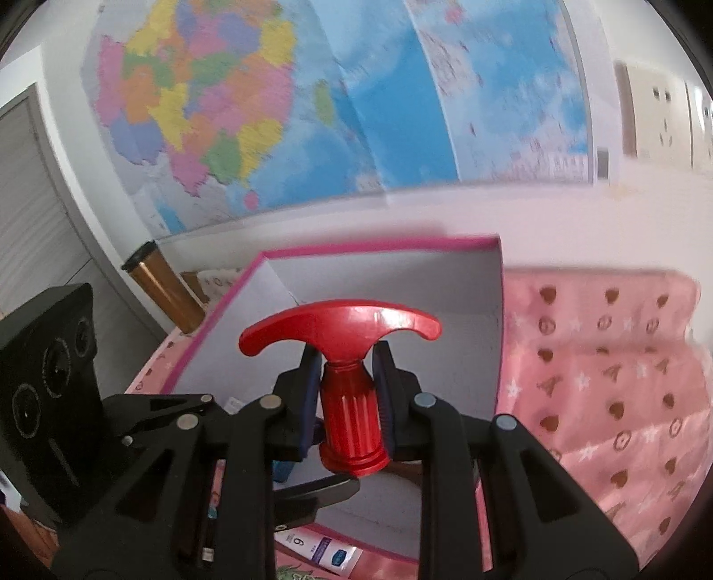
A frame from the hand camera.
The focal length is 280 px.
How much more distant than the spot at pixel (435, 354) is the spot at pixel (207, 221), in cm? 18.1 cm
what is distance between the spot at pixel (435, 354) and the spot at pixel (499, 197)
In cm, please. 16.5 cm
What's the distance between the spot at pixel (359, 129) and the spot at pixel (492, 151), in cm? 12.1 cm
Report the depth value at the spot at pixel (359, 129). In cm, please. 22.7 cm
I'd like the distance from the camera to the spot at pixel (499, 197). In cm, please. 21.1 cm
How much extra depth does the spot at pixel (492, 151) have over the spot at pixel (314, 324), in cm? 8.6 cm
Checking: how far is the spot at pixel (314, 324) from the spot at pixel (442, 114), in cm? 19.6 cm
